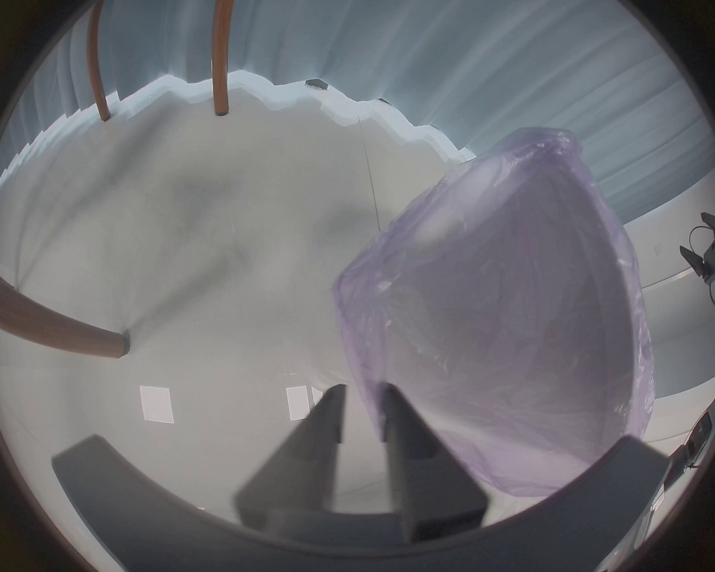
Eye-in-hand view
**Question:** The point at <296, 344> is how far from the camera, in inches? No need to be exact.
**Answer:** Looks like 8 inches.

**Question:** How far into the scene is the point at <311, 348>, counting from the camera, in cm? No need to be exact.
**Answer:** It's about 22 centimeters away.

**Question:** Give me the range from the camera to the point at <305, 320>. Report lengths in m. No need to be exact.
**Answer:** Estimated at 0.23 meters.

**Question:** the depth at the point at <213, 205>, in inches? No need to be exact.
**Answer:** Its depth is about 8 inches.

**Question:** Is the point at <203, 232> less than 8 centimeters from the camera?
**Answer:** No.

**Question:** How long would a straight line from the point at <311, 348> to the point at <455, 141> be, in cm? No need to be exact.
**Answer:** Around 75 centimeters.

